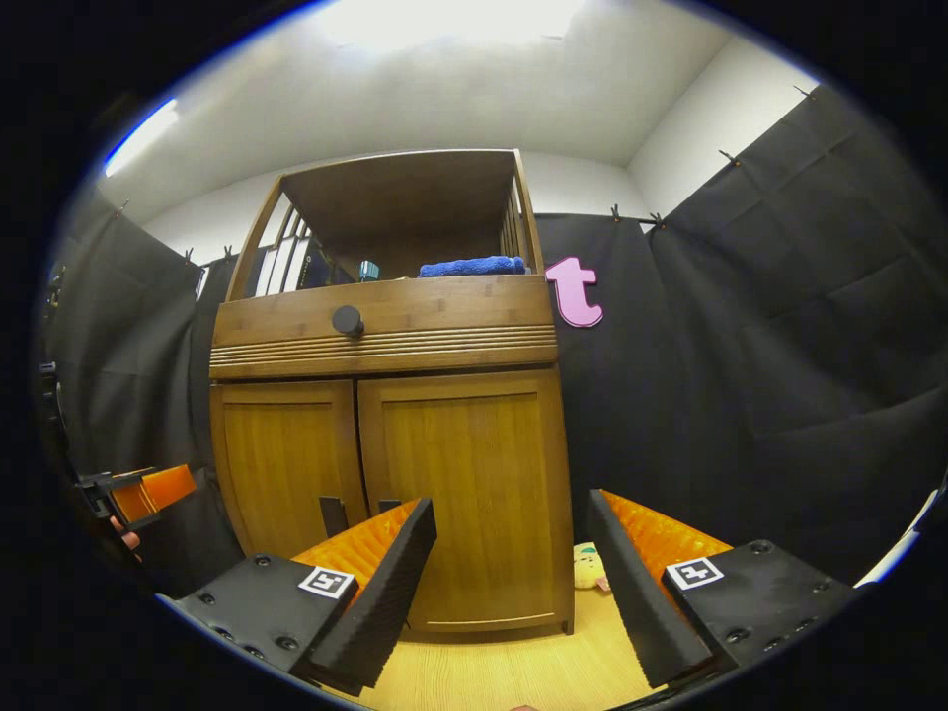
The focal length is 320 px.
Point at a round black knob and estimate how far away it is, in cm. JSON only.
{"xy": [349, 320], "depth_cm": 35.5}
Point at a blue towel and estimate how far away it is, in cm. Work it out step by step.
Position in the image: (471, 268)
Edges: (419, 268), (524, 264)
Size in the image = √((524 − 419)² + (268 − 264)²) = 105 px
Real size ≈ 16.5 cm
Distance from the camera = focal length × real size / size in the image = 320 × 16.5 / 105 = 50.3 cm
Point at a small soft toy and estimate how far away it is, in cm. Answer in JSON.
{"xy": [587, 568], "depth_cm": 59.1}
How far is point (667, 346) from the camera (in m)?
0.994
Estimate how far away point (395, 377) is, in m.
0.400
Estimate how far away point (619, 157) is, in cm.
176.3
